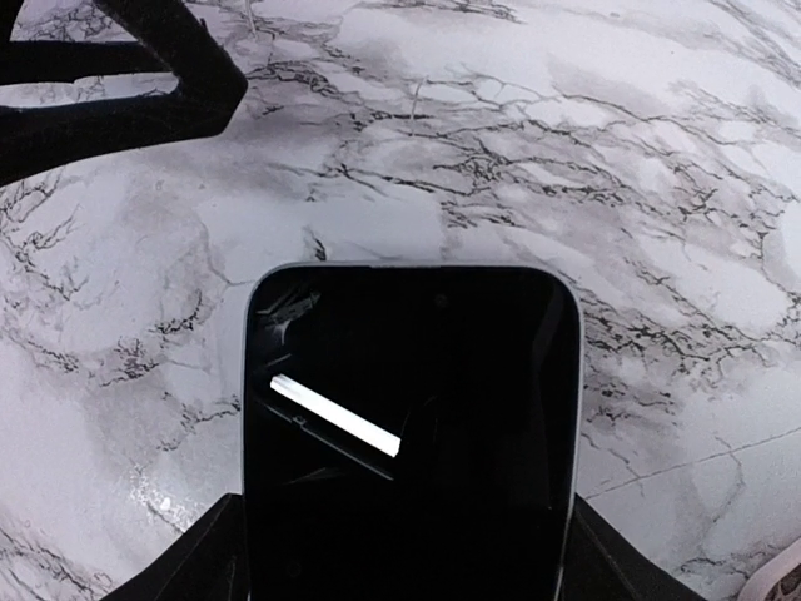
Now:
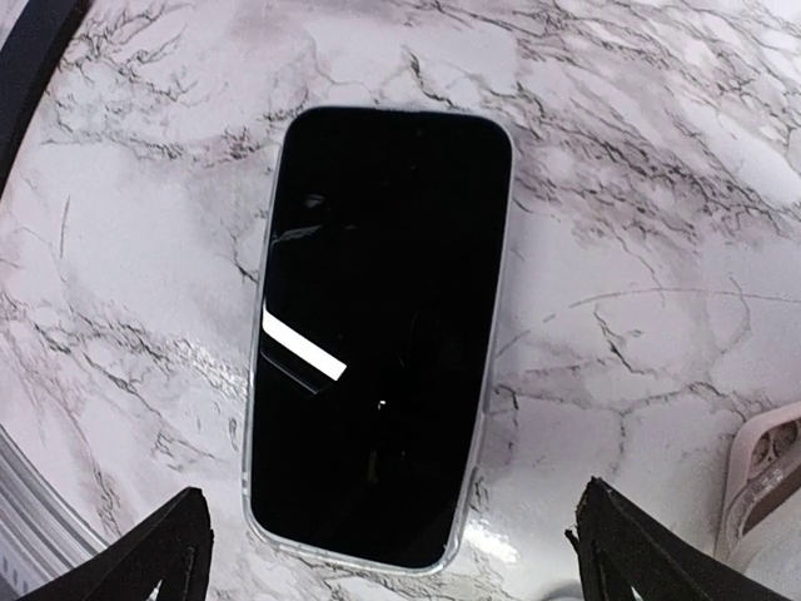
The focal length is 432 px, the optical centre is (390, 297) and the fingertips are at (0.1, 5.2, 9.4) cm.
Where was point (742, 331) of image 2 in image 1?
[736, 489]
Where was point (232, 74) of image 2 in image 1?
[122, 271]
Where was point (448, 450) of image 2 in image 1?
out of view
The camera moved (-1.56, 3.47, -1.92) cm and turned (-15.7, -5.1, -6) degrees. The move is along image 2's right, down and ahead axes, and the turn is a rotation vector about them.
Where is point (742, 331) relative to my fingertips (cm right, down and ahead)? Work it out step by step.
In image 1: (736, 489)
Lens distortion: too large to triangulate
Depth by eye ~ 12.6 cm
Right of the camera ~ 13.4 cm
Down from the camera ~ 1.3 cm
Offset = (right, down, depth) - fingertips = (13.4, 1.3, 12.6) - (0.1, 5.2, 9.4) = (13.3, -3.9, 3.2) cm
If I closed now, would that point be between the fingertips? no
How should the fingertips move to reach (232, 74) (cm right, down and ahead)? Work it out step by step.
In image 1: (122, 271)
Lens distortion: too large to triangulate
Depth by eye ~ 15.0 cm
Right of the camera ~ -6.4 cm
Down from the camera ~ -8.9 cm
Offset = (right, down, depth) - fingertips = (-6.4, -8.9, 15.0) - (0.1, 5.2, 9.4) = (-6.5, -14.1, 5.6) cm
If I closed now, would that point be between the fingertips? no
